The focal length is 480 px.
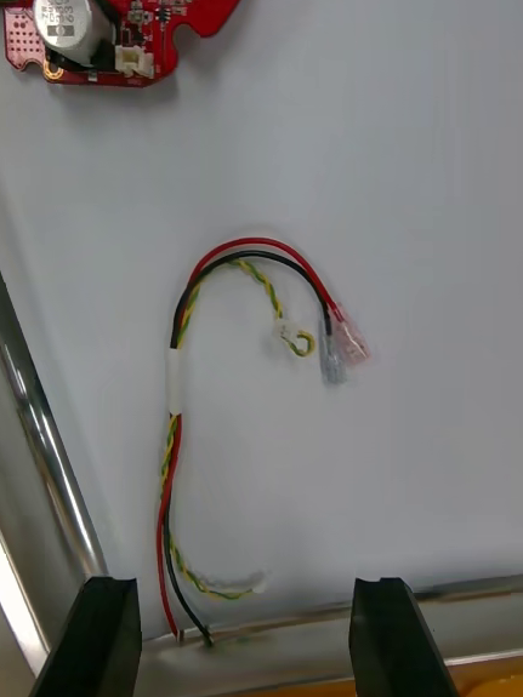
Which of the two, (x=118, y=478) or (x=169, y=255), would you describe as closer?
(x=169, y=255)

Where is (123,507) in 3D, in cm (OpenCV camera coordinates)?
(-5.4, 6.2, 18.3)

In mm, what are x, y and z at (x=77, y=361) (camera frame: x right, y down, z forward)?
(-65, 5, 167)

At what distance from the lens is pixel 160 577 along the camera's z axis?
191 millimetres

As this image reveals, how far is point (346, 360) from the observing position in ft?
0.549

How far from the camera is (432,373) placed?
0.555ft

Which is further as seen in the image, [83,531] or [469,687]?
[469,687]

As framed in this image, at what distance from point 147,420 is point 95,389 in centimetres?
2.2

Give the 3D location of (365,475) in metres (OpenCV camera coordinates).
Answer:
(0.039, 0.048, 0.180)

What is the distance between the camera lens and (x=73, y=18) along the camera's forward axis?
11.6 cm

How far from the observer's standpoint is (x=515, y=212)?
0.155 m

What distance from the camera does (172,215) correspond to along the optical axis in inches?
6.04

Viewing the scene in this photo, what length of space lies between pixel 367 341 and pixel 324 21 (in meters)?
0.097

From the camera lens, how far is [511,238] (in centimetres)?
15.7

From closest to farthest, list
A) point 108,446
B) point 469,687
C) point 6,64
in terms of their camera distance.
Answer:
point 6,64 < point 108,446 < point 469,687

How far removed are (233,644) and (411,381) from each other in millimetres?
128

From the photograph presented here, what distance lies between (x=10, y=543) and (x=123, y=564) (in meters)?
0.049

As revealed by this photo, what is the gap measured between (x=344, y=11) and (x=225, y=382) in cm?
11.9

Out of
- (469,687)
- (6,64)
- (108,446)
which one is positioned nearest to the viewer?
(6,64)

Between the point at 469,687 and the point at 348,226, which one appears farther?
the point at 469,687

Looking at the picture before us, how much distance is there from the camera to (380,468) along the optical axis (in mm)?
179

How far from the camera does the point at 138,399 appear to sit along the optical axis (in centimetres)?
17.1

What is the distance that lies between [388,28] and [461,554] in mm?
186
